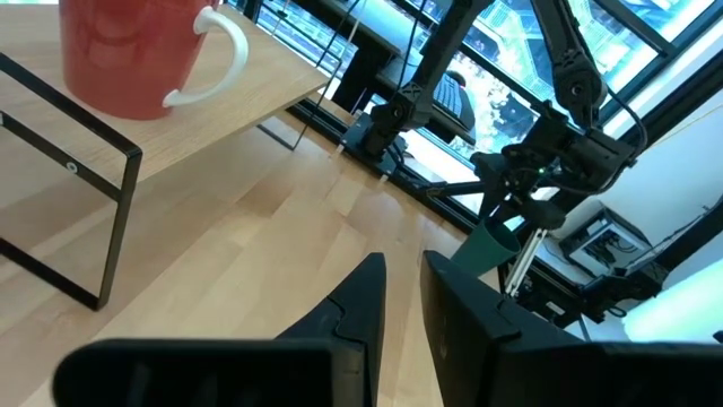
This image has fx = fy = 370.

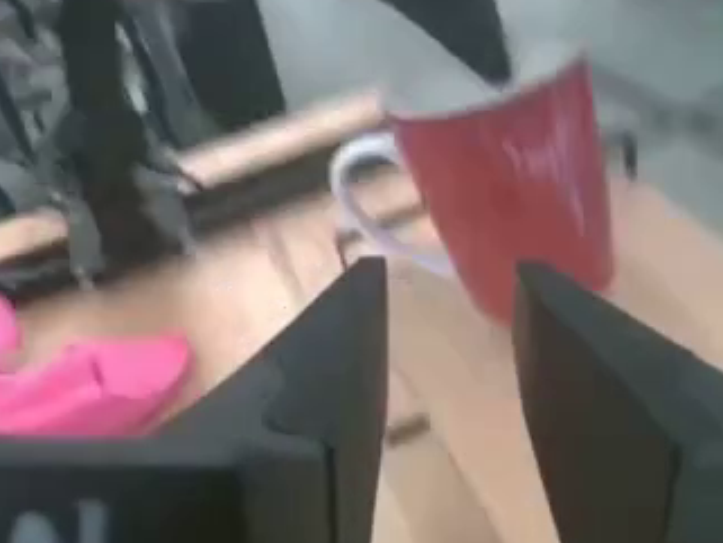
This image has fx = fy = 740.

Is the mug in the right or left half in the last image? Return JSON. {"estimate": "right"}
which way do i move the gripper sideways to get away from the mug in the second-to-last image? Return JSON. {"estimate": "right"}
